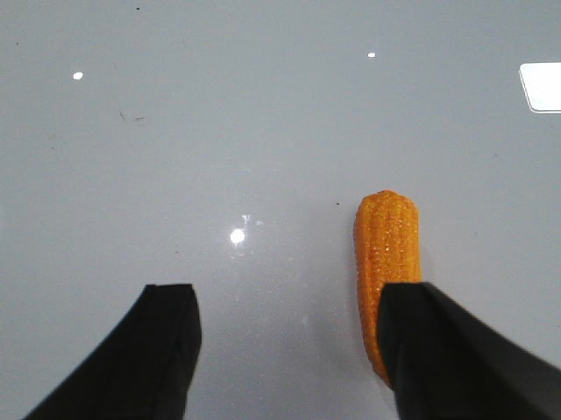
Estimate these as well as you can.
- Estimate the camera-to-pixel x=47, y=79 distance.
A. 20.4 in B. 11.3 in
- A
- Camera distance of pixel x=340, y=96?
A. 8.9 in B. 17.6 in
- B
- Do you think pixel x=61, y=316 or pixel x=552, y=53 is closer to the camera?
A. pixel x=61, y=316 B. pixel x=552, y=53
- A
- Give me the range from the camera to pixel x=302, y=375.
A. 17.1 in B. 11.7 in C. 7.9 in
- B
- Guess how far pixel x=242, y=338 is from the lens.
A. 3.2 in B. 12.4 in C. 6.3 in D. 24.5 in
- B
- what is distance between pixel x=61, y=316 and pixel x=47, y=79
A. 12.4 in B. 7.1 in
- A
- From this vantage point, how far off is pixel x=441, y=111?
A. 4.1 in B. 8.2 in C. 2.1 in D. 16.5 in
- D
